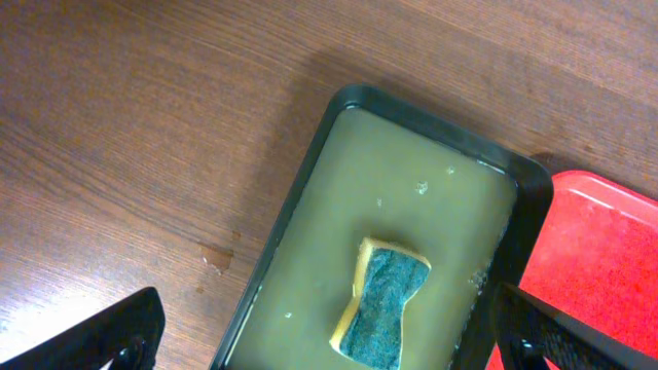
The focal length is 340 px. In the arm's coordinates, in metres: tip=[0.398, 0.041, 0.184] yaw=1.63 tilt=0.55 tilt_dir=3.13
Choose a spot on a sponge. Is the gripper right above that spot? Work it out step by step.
Sponge: pixel (392, 273)
Where the gripper would land: (319, 245)
Gap right in the picture ≈ 0.055 m
Gap up in the picture ≈ -0.019 m
Picture right, in the arm's axes = (cos(yaw), sin(yaw)) = (cos(1.63), sin(1.63)) = (-0.059, 0.998)
Picture up, in the arm's axes = (-sin(yaw), cos(yaw)) = (-0.998, -0.059)
Move = gap right · picture right + gap up · picture up = 0.055 · (-0.059, 0.998) + (-0.019) · (-0.998, -0.059) = (0.016, 0.056) m
Target = tip + move = (0.398, 0.041) + (0.016, 0.056) = (0.414, 0.097) m
Distance to move = √(0.016² + 0.056²) = 0.058 m
Lined up (within 0.02 m)? 0.058 ≥ 0.02, so no
